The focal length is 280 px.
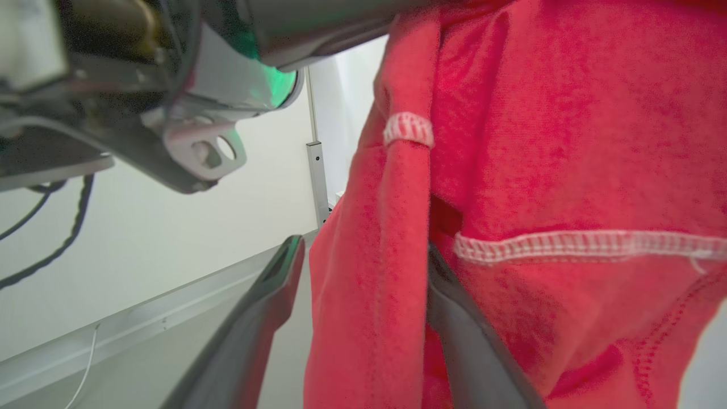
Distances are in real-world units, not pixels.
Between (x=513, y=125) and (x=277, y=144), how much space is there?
0.554 meters

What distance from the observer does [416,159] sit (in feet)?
0.271

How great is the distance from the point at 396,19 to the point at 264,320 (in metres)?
0.101

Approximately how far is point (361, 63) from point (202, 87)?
0.652 m

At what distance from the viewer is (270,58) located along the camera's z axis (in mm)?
97

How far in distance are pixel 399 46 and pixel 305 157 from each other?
56.1cm

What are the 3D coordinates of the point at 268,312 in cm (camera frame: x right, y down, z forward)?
(-2.5, 2.4, 7.7)

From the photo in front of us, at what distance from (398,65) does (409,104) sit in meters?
0.014

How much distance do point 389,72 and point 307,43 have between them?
3.1cm

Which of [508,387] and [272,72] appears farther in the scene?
[272,72]

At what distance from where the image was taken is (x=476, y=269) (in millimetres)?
95

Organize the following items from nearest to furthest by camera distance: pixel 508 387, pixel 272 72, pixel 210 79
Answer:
pixel 508 387
pixel 210 79
pixel 272 72

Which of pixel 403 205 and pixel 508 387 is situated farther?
pixel 403 205

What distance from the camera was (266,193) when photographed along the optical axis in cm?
59.5

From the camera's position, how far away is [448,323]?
0.077m

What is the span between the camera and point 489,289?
0.093 meters

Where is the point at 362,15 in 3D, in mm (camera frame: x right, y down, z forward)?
(1, -65, 84)

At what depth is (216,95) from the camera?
8.3 cm

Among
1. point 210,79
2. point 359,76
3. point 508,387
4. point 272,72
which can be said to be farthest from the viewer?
point 359,76

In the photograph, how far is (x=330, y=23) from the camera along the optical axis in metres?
0.086

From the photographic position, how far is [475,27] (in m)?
0.089

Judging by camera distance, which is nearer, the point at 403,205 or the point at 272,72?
the point at 403,205

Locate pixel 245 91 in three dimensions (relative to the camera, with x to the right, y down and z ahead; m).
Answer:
(-0.041, -0.048, 0.098)
